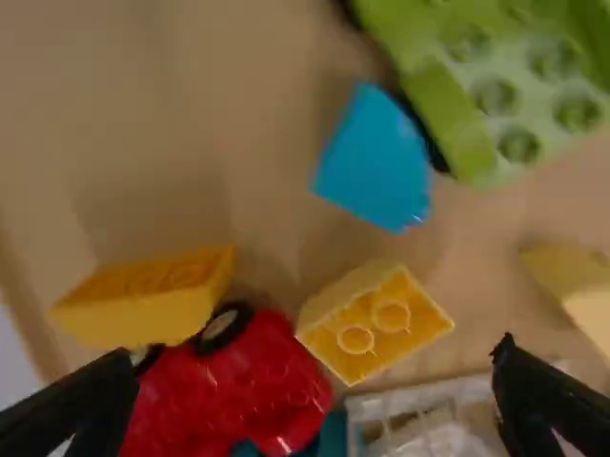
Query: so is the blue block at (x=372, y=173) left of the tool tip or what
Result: no
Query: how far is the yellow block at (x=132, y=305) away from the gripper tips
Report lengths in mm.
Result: Around 70 mm to the yellow block at (x=132, y=305).
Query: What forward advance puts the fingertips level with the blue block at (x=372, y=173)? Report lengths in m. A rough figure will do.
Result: 0.03 m or so.
